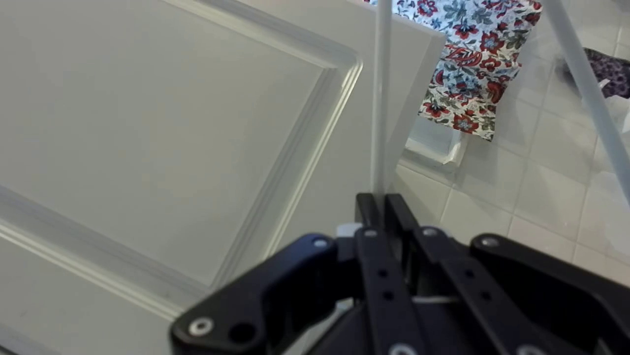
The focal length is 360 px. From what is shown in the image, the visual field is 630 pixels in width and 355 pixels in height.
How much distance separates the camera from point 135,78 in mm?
301

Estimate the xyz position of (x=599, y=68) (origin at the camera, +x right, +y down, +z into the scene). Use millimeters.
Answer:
(513, -199, 656)

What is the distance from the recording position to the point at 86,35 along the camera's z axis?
12.16 inches

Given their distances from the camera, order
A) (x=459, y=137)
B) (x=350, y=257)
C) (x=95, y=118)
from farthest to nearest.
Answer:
(x=459, y=137) → (x=95, y=118) → (x=350, y=257)

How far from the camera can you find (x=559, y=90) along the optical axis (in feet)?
2.32

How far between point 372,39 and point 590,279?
277 mm

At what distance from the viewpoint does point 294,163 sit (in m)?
0.29

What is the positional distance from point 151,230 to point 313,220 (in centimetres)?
12.0

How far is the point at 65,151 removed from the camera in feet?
0.92

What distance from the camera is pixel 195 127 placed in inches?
11.53

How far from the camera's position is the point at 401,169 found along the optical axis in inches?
24.95

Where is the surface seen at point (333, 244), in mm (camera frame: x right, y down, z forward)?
(6, 22, 121)

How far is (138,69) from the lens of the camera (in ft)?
1.00

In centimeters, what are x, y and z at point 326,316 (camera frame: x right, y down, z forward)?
(0.3, 4.7, 12.2)

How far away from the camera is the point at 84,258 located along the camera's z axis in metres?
0.26

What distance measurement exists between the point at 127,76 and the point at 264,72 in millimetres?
113

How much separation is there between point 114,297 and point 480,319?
0.824ft

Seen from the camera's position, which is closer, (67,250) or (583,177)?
(67,250)

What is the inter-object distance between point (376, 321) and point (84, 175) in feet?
0.90

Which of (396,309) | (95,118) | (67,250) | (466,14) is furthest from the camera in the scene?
(466,14)

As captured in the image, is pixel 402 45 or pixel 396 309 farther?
pixel 402 45

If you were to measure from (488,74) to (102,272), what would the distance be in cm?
64.1

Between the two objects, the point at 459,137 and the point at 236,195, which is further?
the point at 459,137
